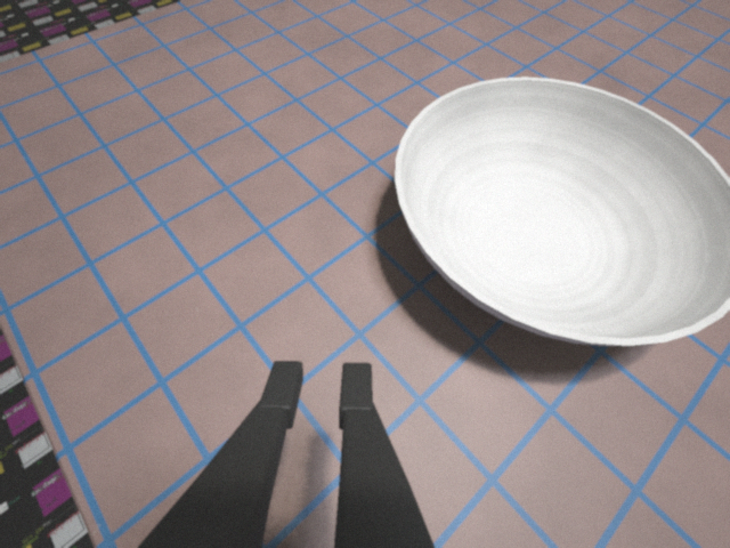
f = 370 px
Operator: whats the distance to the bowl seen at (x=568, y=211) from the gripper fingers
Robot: The fingertips are 21.7 cm from the bowl seen at (x=568, y=211).
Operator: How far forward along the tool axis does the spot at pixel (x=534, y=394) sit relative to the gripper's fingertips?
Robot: Close to 6.1 cm.
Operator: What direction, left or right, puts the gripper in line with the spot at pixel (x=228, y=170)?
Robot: Left, no doubt.
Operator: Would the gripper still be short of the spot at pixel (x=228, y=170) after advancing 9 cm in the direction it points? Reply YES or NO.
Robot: YES.
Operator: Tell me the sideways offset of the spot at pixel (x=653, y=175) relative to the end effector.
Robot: For the spot at pixel (x=653, y=175): 19.4 cm right.
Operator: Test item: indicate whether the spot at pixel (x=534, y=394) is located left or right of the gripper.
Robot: right
